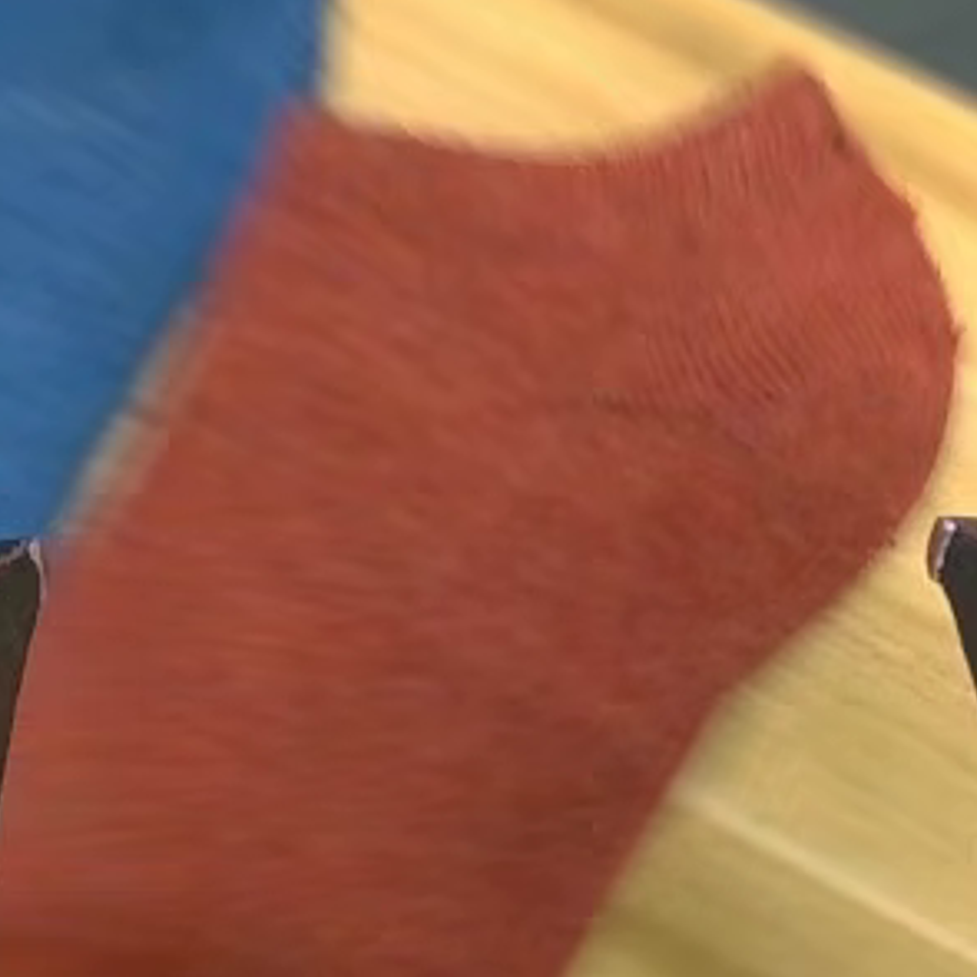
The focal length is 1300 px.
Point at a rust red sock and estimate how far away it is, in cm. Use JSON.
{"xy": [538, 438], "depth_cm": 16.4}
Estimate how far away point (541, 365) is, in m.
0.167
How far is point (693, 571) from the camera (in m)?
0.162
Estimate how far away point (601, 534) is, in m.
0.162
